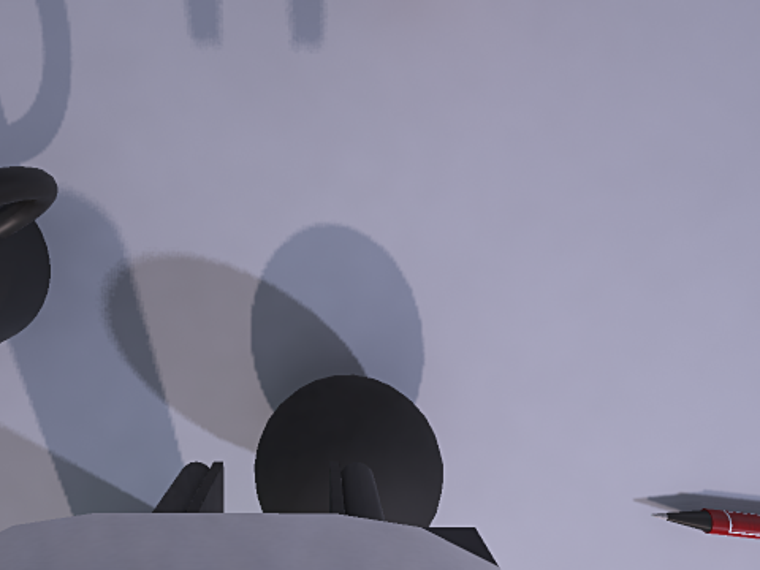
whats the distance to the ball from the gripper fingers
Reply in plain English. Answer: The ball lies roughly 5.6 cm from the fingertips.
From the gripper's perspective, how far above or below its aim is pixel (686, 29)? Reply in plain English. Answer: Relative to where the jaws point in the wrist view, pixel (686, 29) is 13.7 cm up.
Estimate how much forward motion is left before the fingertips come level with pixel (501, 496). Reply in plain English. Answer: To be level with pixel (501, 496), the gripper must still advance 11.6 cm.
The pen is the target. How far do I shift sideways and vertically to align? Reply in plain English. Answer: To line the gripper up with the pen, it should move 17.8 cm to the right and 4.8 cm down.
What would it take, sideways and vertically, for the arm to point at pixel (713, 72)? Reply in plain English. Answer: In the wrist camera view, aligning the jaws with pixel (713, 72) takes a move of 14.8 cm to the right and 12.3 cm up.
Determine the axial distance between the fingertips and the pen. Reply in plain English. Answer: Along where the gripper points, the separation between its tips and the pen is 10.4 cm.
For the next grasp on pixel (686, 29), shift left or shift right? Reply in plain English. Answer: To grasp pixel (686, 29), the jaws have to slide right.
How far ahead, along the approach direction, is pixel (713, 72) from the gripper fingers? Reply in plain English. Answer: The approach depth from the fingertips to pixel (713, 72) is about 8.2 cm.
